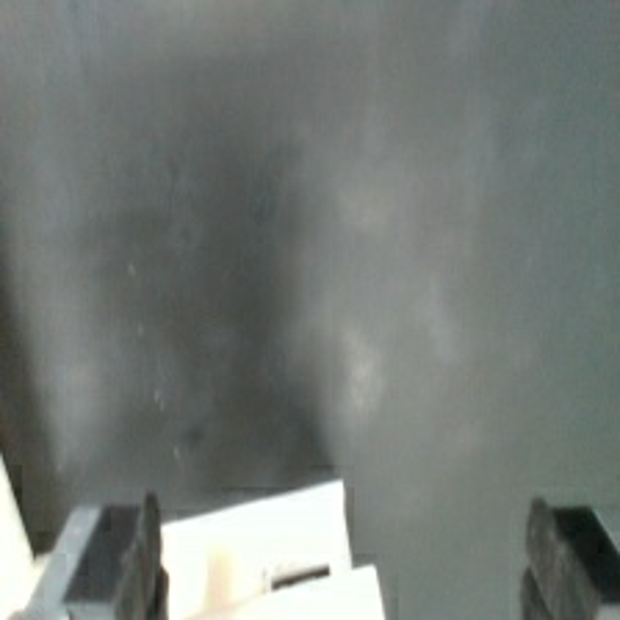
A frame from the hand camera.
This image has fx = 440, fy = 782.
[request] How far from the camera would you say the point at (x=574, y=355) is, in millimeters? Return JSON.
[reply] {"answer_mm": 171}
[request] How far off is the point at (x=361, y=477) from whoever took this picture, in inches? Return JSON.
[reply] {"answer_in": 6.8}
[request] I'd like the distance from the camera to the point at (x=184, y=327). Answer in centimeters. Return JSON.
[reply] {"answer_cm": 14.0}
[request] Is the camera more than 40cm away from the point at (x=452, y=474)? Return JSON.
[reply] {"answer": false}
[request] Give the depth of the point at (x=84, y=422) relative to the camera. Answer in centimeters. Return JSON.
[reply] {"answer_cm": 14.4}
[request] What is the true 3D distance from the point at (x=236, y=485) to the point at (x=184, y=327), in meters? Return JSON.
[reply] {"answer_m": 0.043}
